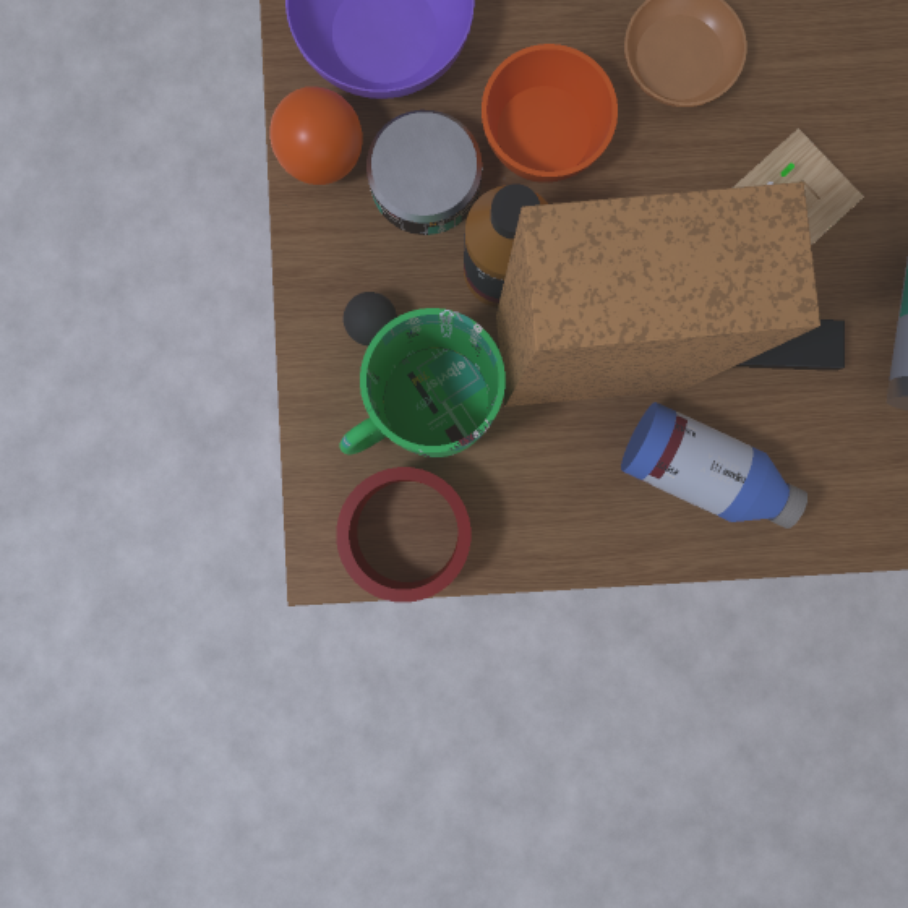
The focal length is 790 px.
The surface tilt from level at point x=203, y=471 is 0°.
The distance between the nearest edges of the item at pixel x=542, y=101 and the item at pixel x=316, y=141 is 3.5 in.
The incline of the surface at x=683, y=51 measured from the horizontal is 0°.
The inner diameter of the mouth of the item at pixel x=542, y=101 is 3.6 in.
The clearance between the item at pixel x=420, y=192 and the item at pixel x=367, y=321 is 2.2 in.
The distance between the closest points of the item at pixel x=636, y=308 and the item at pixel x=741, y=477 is 0.4 in.
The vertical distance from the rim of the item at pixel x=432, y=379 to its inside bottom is 4.0 in.
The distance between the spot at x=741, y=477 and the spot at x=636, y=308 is 8.6 in.
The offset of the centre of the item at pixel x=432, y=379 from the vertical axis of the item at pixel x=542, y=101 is 8.8 in.
